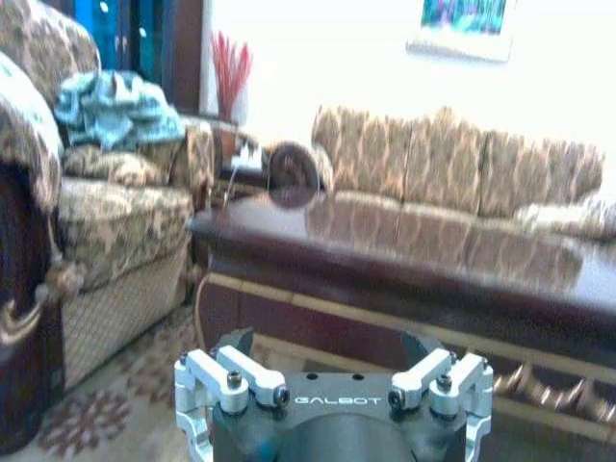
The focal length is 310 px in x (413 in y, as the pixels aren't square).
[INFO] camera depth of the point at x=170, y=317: 143 centimeters
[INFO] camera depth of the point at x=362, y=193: 228 centimeters
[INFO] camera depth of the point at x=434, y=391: 13 centimeters
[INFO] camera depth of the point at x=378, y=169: 234 centimeters
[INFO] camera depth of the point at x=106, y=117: 126 centimeters
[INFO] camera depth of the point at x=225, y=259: 73 centimeters
